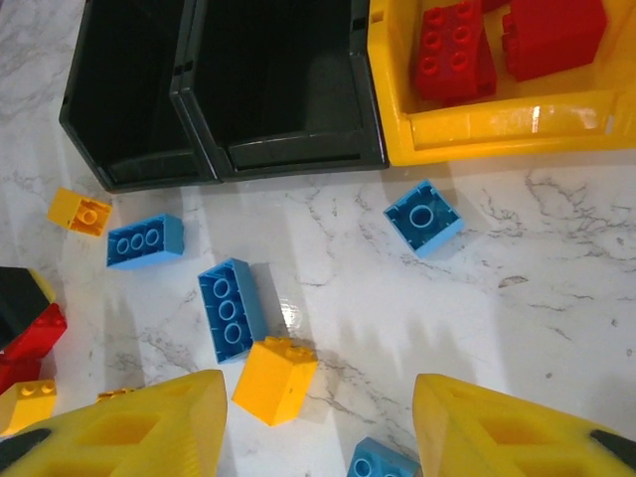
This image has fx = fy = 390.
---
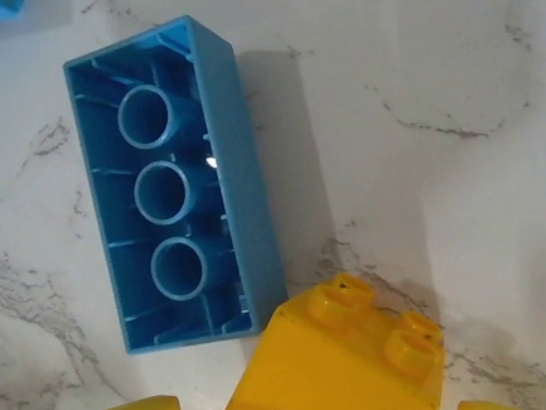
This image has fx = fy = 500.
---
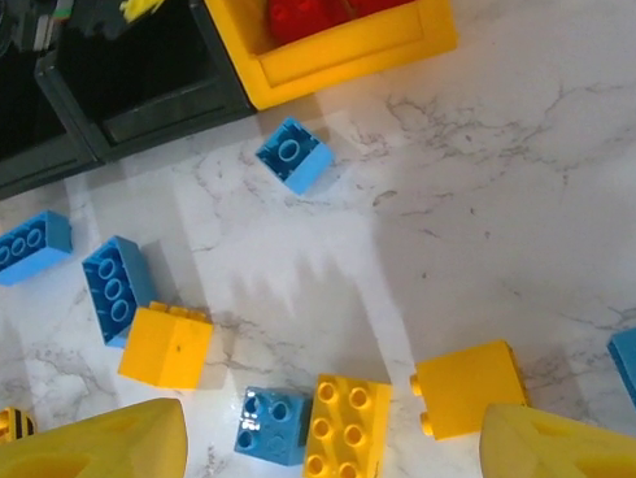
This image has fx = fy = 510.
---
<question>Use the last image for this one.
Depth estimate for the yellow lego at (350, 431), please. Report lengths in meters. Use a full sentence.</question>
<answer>The yellow lego at (350, 431) appears at a camera distance of 0.229 m.</answer>
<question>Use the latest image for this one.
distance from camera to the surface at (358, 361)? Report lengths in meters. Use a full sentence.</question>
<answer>The distance from the camera to the surface at (358, 361) is 0.259 m.</answer>
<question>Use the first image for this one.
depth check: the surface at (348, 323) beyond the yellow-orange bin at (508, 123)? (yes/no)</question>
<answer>yes</answer>
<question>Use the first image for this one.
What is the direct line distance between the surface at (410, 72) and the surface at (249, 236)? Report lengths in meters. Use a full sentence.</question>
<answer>Measured in 3D, the distance from the surface at (410, 72) to the surface at (249, 236) is 0.156 m.</answer>
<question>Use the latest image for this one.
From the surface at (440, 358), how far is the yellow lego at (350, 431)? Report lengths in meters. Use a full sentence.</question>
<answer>Measured in 3D, the distance from the surface at (440, 358) to the yellow lego at (350, 431) is 0.054 m.</answer>
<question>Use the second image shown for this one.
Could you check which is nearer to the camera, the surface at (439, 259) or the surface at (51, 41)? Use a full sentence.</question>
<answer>Of the two, the surface at (439, 259) and the surface at (51, 41), the one nearest the camera is the surface at (439, 259).</answer>
